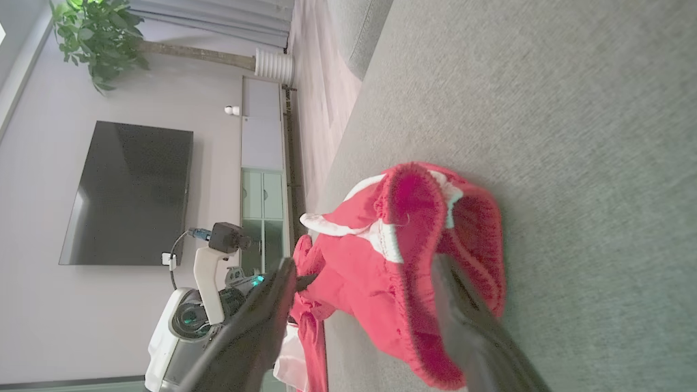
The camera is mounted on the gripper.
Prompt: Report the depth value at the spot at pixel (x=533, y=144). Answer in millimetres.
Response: Close to 160 mm.

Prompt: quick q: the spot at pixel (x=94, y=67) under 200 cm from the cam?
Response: no

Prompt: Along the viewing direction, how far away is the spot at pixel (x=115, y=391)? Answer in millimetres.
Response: It's about 2368 mm away.

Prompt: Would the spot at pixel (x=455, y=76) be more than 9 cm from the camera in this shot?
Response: yes

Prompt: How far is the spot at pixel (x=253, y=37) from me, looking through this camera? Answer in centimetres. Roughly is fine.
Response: 402 cm.

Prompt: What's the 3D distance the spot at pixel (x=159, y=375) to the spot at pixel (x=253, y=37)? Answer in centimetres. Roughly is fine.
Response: That's roughly 422 cm.

